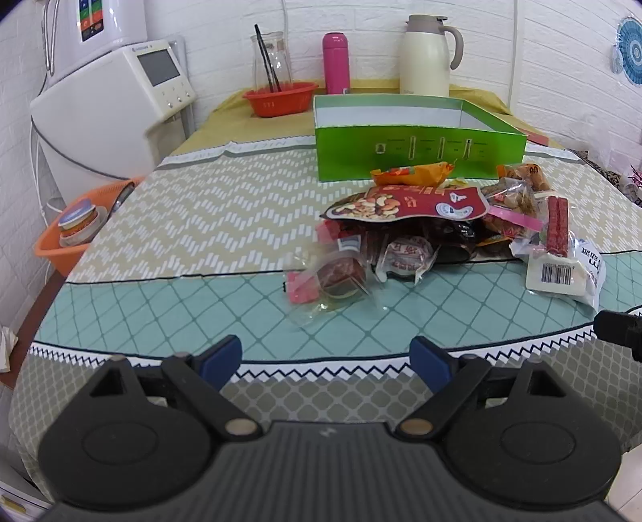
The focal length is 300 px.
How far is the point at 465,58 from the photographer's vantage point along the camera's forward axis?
2.113 feet

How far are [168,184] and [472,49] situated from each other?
2.812ft

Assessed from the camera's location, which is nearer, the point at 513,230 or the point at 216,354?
the point at 216,354

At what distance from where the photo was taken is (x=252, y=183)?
363mm

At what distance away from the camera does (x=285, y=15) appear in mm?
573

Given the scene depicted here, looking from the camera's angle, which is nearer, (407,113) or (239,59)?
(407,113)

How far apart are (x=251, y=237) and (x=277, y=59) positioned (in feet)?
1.753

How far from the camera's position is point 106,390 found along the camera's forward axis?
0.067 metres

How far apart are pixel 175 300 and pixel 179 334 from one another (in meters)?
0.037

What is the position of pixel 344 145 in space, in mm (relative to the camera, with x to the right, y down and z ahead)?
(16, -138, 319)

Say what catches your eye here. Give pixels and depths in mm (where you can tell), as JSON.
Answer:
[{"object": "open green box", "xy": [417, 135], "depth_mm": 313}, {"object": "cream thermos jug", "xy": [427, 56], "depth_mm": 564}, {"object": "clear-wrapped snack", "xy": [332, 276]}, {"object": "white appliance", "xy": [112, 103], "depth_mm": 480}, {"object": "red nut bag", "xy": [406, 202], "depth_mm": 215}, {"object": "pink bottle", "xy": [336, 62], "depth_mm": 605}]

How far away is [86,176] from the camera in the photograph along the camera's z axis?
592 mm

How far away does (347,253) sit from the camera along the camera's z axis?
0.203 m

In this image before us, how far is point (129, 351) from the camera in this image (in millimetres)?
186

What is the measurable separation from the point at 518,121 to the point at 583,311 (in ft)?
2.307

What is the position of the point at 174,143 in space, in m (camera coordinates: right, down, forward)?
(-0.438, -0.344, 0.704)

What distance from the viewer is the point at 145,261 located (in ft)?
0.863

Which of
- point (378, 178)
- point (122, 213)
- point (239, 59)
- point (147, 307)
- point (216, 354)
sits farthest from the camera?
point (239, 59)
